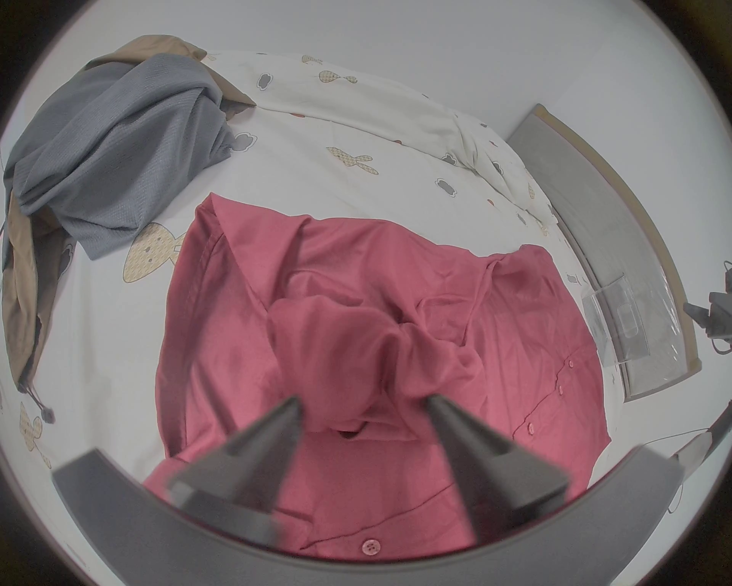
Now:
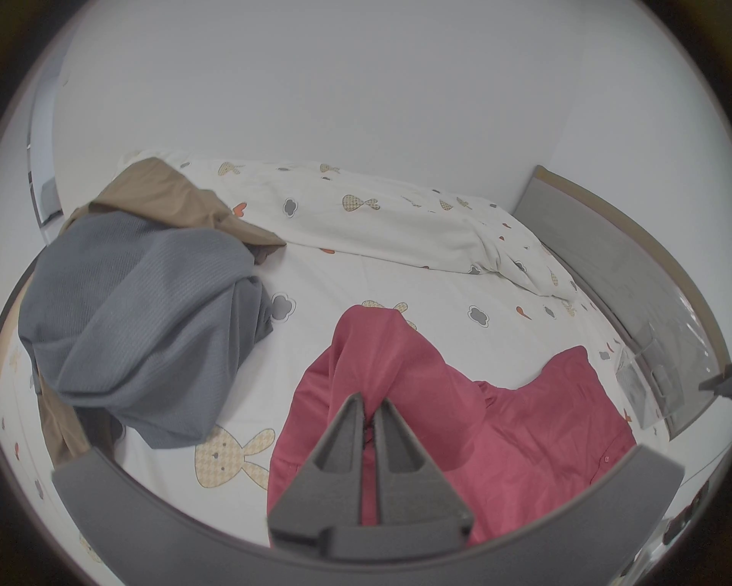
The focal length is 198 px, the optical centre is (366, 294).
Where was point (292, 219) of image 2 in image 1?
[265, 91]
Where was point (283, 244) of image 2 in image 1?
[252, 104]
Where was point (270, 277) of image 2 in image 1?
[235, 126]
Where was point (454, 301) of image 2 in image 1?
[422, 170]
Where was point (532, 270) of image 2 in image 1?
[510, 175]
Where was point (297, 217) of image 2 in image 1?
[271, 89]
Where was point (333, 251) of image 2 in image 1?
[303, 115]
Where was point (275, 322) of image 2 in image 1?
[234, 151]
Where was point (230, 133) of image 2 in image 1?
out of view
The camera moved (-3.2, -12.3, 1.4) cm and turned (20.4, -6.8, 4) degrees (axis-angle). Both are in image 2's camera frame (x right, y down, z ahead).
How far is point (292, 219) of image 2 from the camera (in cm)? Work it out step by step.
Match in image 1: (265, 91)
Lens distortion: too large to triangulate
Estimated depth ≈ 40.7 cm
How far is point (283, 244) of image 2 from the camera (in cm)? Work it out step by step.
Match in image 1: (252, 104)
Lens distortion: too large to triangulate
Estimated depth ≈ 34.4 cm
